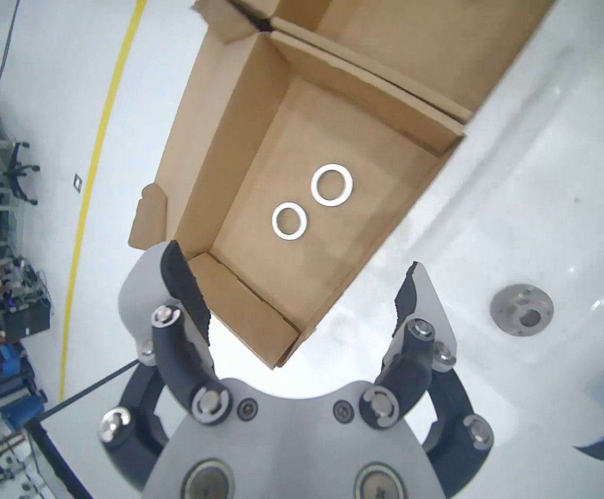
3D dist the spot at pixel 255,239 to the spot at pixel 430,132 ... 0.248 m
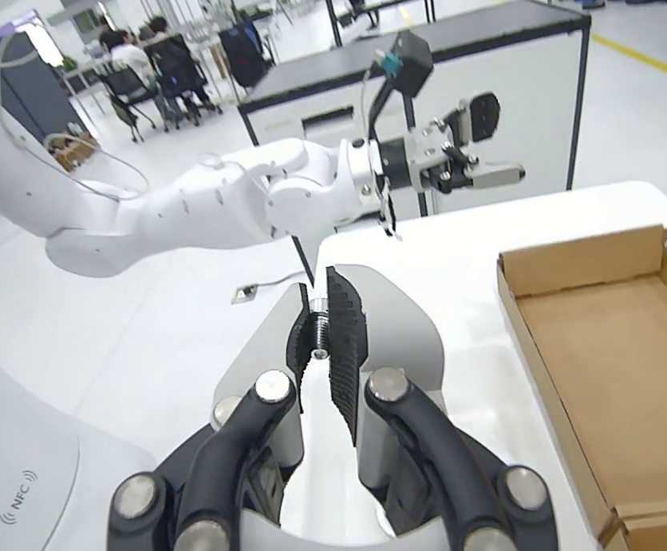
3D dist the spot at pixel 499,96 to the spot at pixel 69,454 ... 0.923 m
